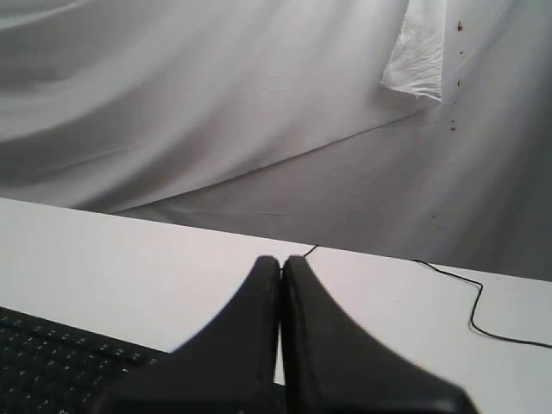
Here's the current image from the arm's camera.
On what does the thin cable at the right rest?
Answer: The thin cable rests on the white surface.
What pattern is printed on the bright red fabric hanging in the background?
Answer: The fabric in the background is plain grey rather than bright red, and no printed pattern is visible on it.
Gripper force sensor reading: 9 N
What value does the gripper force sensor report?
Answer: 9 N
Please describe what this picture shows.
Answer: The picture shows a white surface with a thin black cable and a dark, grid-textured object on it, a grey fabric backdrop behind, and dark gripper fingers in the foreground.
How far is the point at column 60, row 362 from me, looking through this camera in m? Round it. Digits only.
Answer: 0.41
